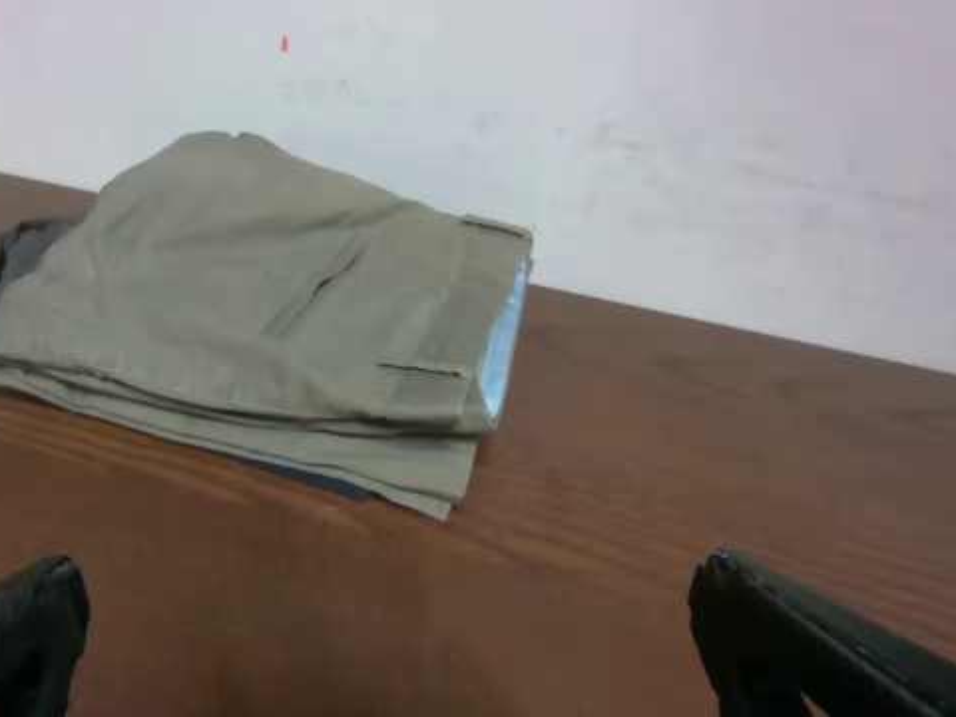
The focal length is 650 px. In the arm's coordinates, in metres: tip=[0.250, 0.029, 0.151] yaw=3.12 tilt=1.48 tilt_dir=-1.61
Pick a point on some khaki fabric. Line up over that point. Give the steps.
Khaki fabric: at (255, 311)
Where the gripper would land: below the image
Offset right in the image ≈ -0.060 m
Offset up in the image ≈ 0.262 m
Image right, in the arm's axes = (cos(yaw), sin(yaw)) = (cos(3.12), sin(3.12)) = (-1.000, 0.022)
Image up, in the arm's axes = (-sin(yaw), cos(yaw)) = (-0.022, -1.000)
Move = offset right * image right + offset up * image up = -0.060 * (-1.000, 0.022) + 0.262 * (-0.022, -1.000) = (0.054, -0.263) m
Goal = tip + move = (0.250, 0.029) + (0.054, -0.263) = (0.304, -0.234) m
Length of the move = sqrt(0.054^2 + (-0.263)^2) = 0.268 m
Already lined up (within 0.02 m)? 0.268 >= 0.02, so no
